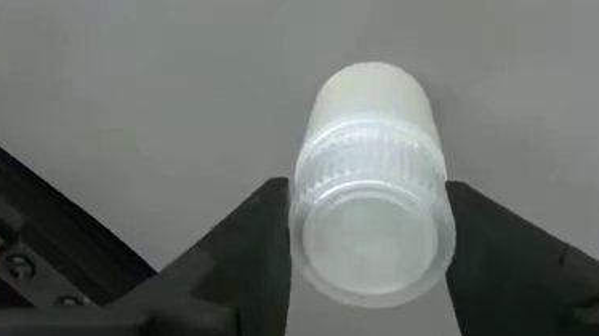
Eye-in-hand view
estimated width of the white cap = 1 in
